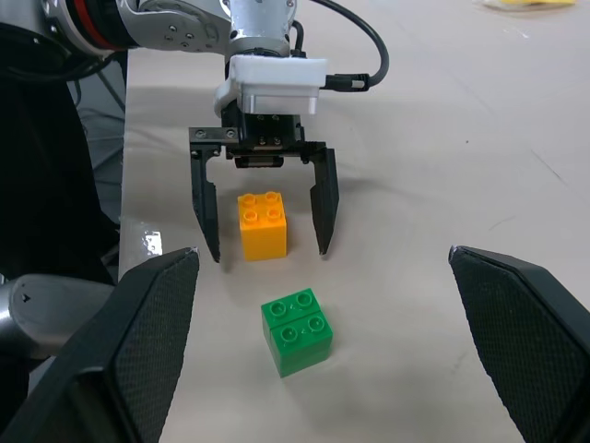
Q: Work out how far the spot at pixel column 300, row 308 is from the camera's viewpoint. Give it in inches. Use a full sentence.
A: The distance from the camera to the spot at pixel column 300, row 308 comes out to 7.6 inches.
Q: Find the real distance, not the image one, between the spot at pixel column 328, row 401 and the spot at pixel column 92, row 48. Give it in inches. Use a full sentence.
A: The straight-line distance between the spot at pixel column 328, row 401 and the spot at pixel column 92, row 48 is 11.8 inches.
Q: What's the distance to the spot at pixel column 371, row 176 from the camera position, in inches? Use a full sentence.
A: Measured from the camera, the spot at pixel column 371, row 176 is 12.1 inches away.
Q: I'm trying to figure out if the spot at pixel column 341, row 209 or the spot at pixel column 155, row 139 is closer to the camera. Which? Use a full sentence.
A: Of the spot at pixel column 341, row 209 and the spot at pixel column 155, row 139, nearest the camera position is the spot at pixel column 341, row 209.
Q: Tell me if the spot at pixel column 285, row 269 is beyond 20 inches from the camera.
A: No
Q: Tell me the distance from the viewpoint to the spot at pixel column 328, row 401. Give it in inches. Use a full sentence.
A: Looking through the camera, the spot at pixel column 328, row 401 is about 7.7 inches away.
